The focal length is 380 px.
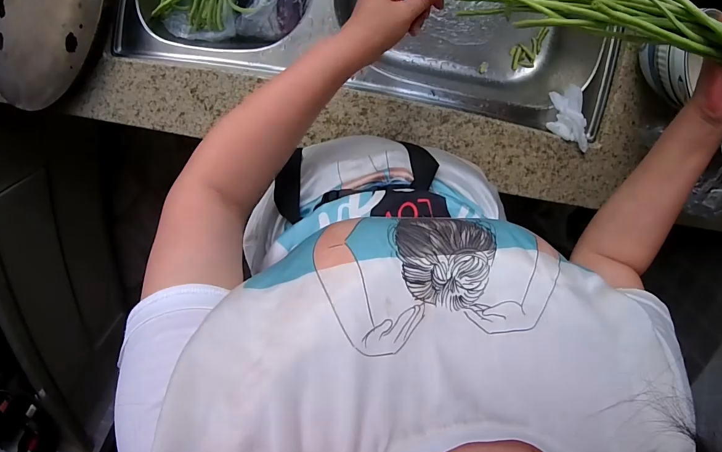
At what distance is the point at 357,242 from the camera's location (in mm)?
221

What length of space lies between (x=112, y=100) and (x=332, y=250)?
1.641ft

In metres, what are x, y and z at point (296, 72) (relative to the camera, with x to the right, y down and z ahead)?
(-0.056, -0.129, 0.303)

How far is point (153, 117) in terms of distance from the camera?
0.493m

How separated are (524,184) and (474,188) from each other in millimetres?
169

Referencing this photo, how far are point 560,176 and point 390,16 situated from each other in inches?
14.60

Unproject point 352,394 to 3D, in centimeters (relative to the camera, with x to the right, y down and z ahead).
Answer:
(-0.5, 8.1, 16.9)

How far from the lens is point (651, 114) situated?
1.521 feet

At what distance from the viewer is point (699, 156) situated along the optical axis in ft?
0.766

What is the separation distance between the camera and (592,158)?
50.6 cm

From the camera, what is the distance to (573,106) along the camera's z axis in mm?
487

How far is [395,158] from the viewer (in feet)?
1.271

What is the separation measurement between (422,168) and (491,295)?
200 mm

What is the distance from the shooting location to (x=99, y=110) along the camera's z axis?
487 mm

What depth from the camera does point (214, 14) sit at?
490 millimetres

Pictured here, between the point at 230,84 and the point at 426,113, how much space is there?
271 mm

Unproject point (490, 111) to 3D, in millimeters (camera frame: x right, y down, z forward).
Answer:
(187, -162, 508)
